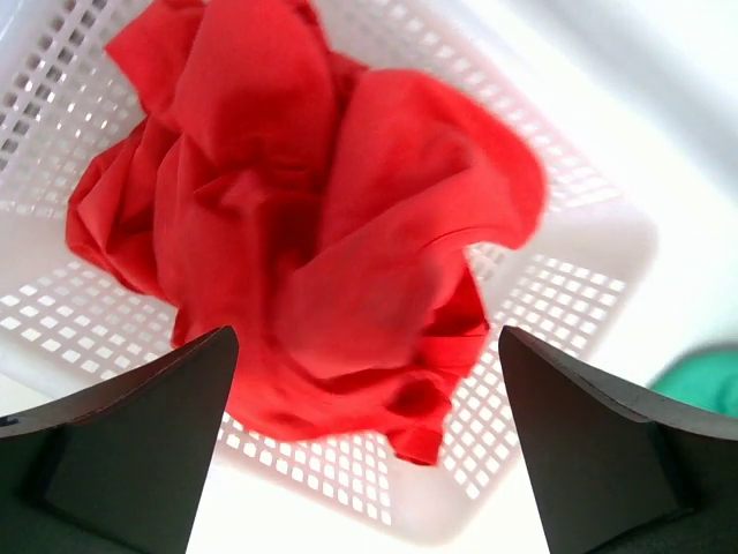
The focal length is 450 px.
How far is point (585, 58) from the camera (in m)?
0.345
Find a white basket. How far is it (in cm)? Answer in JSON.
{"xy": [75, 329], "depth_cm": 25.0}
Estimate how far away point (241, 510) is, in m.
0.352
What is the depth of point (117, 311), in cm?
28.3
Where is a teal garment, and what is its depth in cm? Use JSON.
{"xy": [703, 381], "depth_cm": 39.4}
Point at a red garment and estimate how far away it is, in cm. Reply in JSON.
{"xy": [298, 195], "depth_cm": 22.3}
